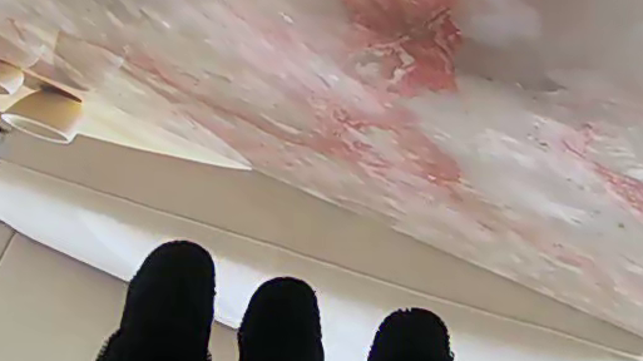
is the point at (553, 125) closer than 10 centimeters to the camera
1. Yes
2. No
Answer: 2
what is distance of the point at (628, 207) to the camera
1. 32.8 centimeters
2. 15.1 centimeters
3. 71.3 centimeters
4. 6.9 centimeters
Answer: 1
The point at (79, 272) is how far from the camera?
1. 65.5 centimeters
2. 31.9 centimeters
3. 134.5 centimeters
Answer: 1
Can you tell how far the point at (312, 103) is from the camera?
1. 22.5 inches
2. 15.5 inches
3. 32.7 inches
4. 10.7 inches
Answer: 2
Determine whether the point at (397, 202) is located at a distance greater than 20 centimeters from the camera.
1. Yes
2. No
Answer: 1
